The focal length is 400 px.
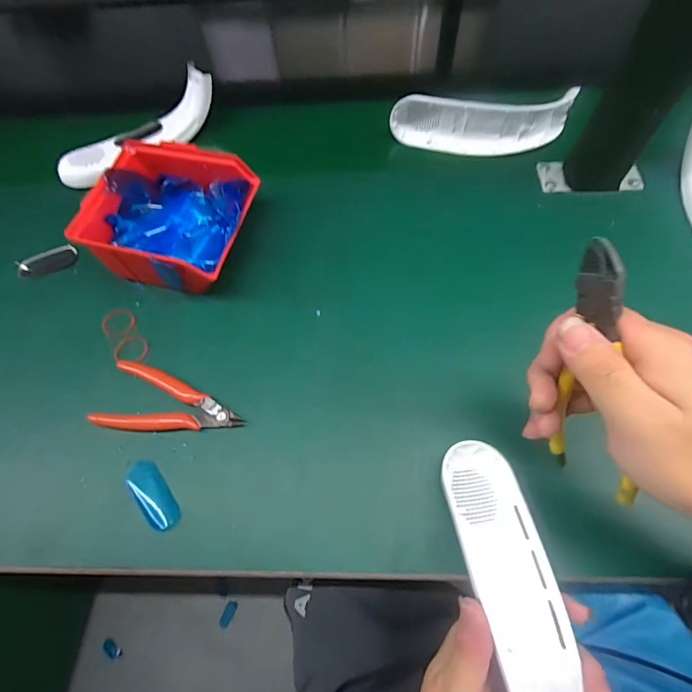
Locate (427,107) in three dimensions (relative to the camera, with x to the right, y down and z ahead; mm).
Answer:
(91, -265, 441)

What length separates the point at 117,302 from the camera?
384 millimetres

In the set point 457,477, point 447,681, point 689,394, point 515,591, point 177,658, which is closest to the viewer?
point 689,394

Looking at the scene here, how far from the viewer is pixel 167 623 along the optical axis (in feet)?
3.03

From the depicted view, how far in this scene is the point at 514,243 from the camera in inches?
15.57

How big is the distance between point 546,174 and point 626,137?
0.08m

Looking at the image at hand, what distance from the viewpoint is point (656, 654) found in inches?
15.64

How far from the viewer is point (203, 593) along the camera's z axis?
93.8cm

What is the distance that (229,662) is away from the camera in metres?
0.90

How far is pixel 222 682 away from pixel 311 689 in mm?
706

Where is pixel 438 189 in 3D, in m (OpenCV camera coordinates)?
(0.104, -0.176, 0.446)

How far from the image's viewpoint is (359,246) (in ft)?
1.36

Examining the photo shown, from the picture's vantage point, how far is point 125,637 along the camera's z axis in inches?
36.53

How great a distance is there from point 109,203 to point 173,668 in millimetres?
1038

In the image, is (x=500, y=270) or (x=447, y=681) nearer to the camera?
(x=447, y=681)

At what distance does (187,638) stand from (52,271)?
914 millimetres

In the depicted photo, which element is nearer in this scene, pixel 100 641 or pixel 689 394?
pixel 689 394

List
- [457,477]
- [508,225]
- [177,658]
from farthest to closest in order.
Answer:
[177,658] > [508,225] > [457,477]

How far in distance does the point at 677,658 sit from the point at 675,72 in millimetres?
533

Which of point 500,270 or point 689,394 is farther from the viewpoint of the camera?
point 500,270

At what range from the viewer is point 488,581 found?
0.25 meters

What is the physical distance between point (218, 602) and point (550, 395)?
1005mm

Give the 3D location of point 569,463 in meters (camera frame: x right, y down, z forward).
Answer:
(0.182, 0.096, 0.323)
